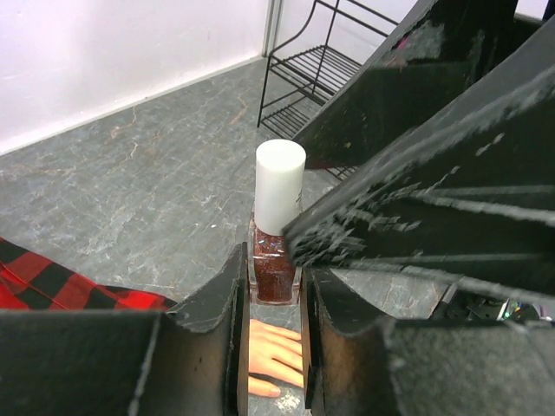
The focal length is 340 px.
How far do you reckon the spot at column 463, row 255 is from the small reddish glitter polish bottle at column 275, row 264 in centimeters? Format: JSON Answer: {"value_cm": 5.9}
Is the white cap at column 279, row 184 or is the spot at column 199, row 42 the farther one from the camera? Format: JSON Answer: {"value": "spot at column 199, row 42"}
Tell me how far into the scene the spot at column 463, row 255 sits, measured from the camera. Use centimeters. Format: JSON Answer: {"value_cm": 8.8}
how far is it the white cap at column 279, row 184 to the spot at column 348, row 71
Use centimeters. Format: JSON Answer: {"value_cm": 85.1}
